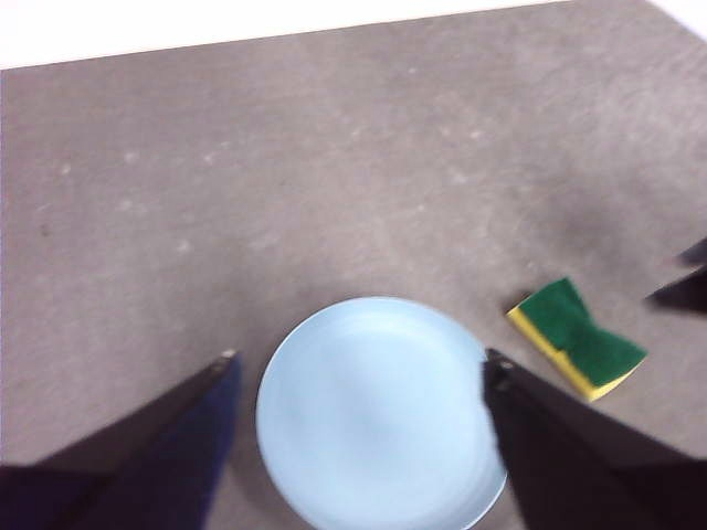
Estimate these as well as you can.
Prompt: What depth would a depth sensor at the camera report for the sponge at [580, 337]? I need it in millimetres. Reply in plain English.
Response: 443 mm from the camera.

Prompt: If you stretched a string from the plate at [380, 414] straight to the sponge at [580, 337], how long would it be? I need it in millimetres. Reply in plain English.
Response: Roughly 189 mm.

Prompt: Is pixel [59, 245] or is the plate at [380, 414] the farther one from the camera? Reply in plain English.
Response: Pixel [59, 245] is further away.

Prompt: Which is the more distant of pixel [161, 317] and pixel [328, 510]? Reply in plain English.
Response: pixel [161, 317]

